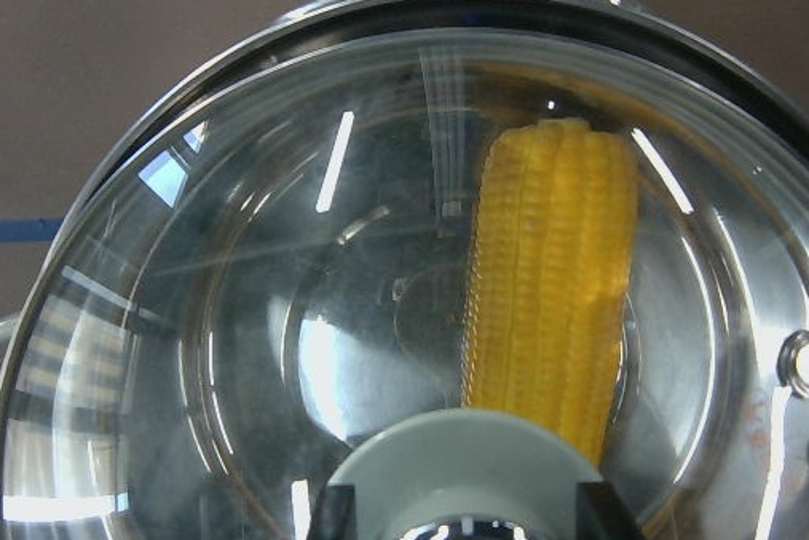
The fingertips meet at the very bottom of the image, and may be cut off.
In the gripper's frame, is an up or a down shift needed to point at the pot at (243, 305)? up
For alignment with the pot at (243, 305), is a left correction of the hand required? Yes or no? yes
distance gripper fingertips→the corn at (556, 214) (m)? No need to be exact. roughly 0.10m
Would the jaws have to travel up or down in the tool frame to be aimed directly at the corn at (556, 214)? up
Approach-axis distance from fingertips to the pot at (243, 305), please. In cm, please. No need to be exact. roughly 10cm
